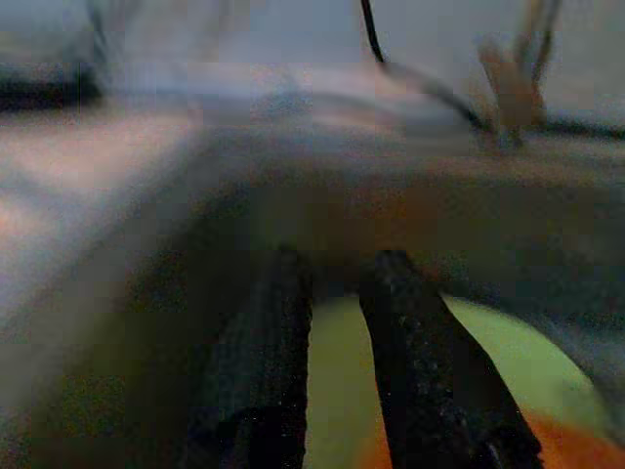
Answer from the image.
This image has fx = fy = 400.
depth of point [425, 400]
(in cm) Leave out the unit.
6.0
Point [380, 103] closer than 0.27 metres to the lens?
nope
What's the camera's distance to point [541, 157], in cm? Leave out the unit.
32.0
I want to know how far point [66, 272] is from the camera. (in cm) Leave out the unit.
15.8
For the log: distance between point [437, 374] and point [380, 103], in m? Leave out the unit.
0.341
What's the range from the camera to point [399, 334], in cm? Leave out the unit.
7.0
